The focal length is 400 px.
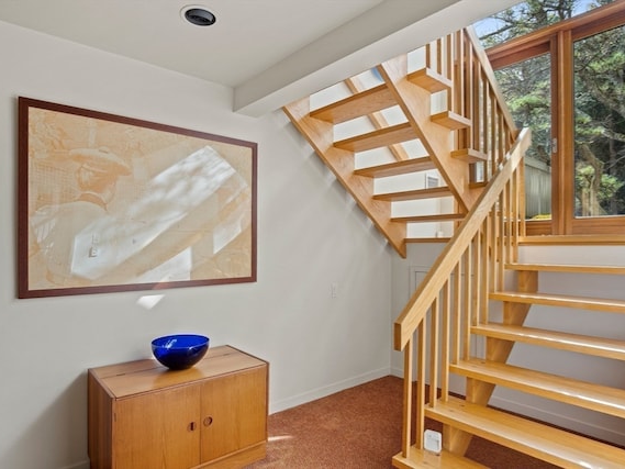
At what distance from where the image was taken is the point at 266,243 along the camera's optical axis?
287 centimetres

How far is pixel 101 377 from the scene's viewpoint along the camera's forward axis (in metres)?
2.00

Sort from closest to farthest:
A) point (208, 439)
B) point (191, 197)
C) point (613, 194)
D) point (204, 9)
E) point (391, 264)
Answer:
point (204, 9) → point (208, 439) → point (191, 197) → point (613, 194) → point (391, 264)

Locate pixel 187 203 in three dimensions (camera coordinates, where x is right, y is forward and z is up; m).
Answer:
(-0.78, 2.45, 0.19)

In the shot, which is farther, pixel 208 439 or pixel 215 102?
pixel 215 102

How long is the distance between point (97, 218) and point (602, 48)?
3.69 metres

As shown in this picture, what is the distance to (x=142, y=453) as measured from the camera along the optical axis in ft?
6.05

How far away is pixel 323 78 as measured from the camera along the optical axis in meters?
2.15

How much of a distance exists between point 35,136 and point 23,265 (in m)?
0.65

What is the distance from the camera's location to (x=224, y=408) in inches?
83.6

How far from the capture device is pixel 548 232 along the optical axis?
326cm

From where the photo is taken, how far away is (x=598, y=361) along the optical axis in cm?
261

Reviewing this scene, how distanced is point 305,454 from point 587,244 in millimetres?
2258

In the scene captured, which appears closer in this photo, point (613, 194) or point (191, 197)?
point (191, 197)

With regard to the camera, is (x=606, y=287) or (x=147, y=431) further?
(x=606, y=287)

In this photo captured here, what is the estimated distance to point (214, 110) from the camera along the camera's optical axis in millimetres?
2601

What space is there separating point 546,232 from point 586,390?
5.31 feet

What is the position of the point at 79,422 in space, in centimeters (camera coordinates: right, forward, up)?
(-125, 209, -101)

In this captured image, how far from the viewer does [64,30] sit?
195 cm

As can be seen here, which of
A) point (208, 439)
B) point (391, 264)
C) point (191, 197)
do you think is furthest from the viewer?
point (391, 264)

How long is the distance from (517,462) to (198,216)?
2.37 m

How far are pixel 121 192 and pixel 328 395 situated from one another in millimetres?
2246

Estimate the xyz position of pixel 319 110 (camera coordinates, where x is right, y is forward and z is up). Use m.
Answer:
(0.04, 2.82, 0.88)
